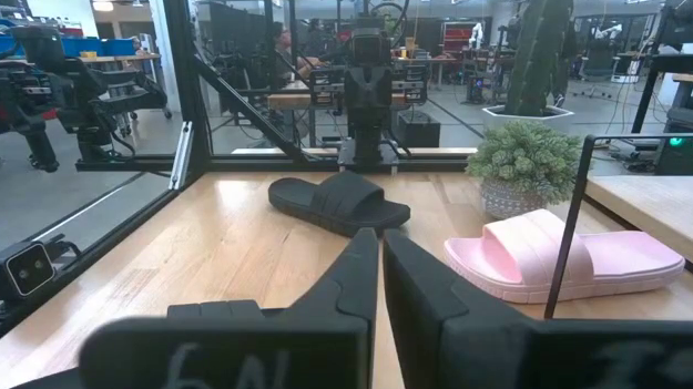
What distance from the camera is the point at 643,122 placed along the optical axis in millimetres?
3434

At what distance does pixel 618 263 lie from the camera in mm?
386

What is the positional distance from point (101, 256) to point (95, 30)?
4722 mm

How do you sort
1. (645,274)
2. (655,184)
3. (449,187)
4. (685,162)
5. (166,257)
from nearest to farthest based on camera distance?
(655,184), (645,274), (166,257), (449,187), (685,162)

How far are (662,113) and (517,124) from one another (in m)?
4.048

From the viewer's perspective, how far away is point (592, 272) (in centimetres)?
35.6

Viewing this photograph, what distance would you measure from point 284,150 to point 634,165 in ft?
12.002

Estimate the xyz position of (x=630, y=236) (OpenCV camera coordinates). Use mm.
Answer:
(347, 51, 437)

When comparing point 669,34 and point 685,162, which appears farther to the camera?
point 669,34

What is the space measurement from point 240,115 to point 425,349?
0.811m

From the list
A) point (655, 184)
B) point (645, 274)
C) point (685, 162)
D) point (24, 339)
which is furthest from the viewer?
point (685, 162)

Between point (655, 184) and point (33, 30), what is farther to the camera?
point (33, 30)

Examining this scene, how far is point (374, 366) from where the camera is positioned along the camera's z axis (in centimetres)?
29.6

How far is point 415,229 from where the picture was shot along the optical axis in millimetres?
518

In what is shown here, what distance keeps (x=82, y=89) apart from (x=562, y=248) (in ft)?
2.996

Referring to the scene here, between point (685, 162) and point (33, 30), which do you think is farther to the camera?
point (685, 162)

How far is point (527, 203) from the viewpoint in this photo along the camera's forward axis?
49.9 centimetres

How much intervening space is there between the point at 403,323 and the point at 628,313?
1.266 feet

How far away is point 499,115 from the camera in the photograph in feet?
1.923

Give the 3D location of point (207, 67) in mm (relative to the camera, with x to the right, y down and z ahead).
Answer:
(-274, -253, 704)

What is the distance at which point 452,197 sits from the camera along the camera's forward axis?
63.0cm

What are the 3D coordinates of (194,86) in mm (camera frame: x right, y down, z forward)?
(-306, -217, 717)

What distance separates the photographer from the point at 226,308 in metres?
0.282
